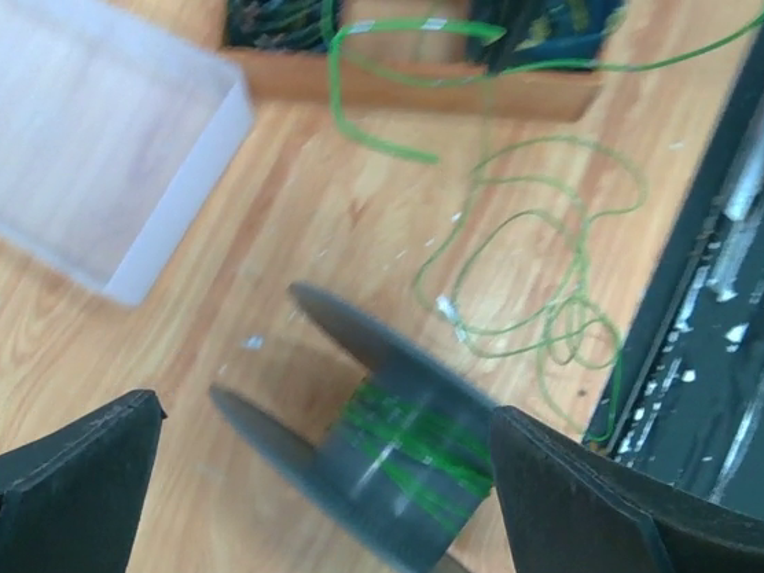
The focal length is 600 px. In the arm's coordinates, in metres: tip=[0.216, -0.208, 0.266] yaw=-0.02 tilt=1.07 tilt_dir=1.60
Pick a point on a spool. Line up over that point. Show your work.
Spool: pixel (341, 470)
Going straight down, the gripper lands at: (346, 430)
Error right in the picture ≈ -0.002 m
Error up in the picture ≈ -0.017 m
Picture right, in the arm's axes = (cos(yaw), sin(yaw)) = (cos(-0.02), sin(-0.02)) = (1.000, -0.020)
Picture up, in the arm's axes = (-sin(yaw), cos(yaw)) = (0.020, 1.000)
Move = error right * picture right + error up * picture up = -0.002 * (1.000, -0.020) + (-0.017) * (0.020, 1.000) = (-0.002, -0.017) m
Target = tip + move = (0.216, -0.208) + (-0.002, -0.017) = (0.214, -0.225) m
Length of the move = sqrt((-0.002)^2 + (-0.017)^2) = 0.017 m
Lined up to begin with (within 0.02 m)? 0.017 < 0.02, so yes
